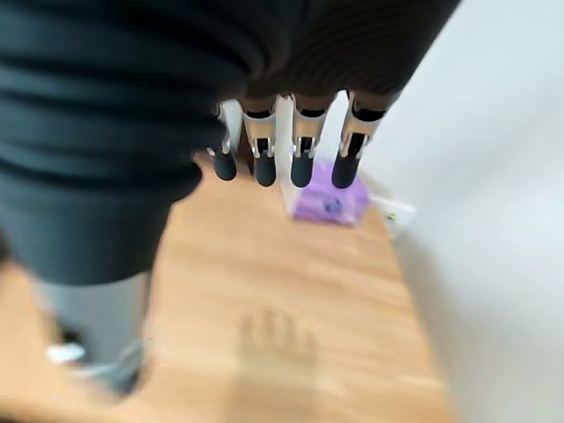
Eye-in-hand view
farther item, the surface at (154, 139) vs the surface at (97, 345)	the surface at (97, 345)
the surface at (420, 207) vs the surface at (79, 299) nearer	the surface at (79, 299)
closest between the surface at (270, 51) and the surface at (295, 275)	the surface at (270, 51)
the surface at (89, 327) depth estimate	6.9 cm
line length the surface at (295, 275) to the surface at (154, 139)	46.5 cm
